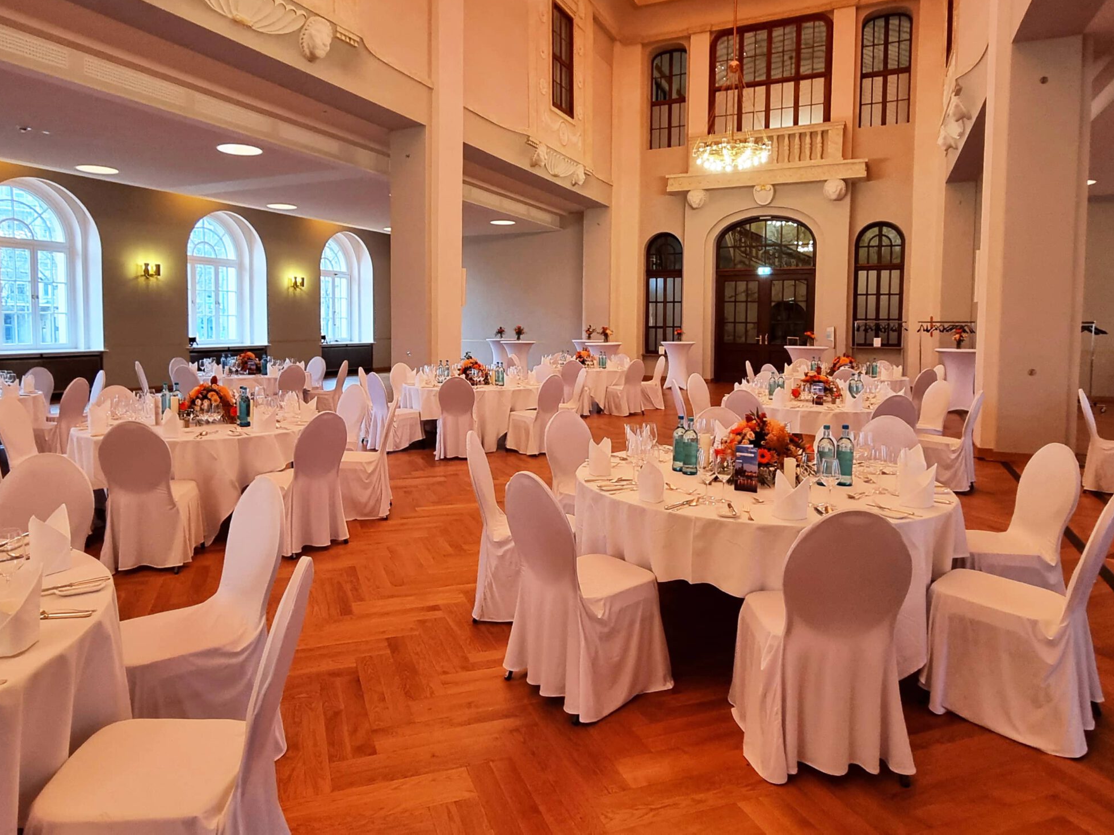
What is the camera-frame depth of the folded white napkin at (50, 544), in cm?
220.7
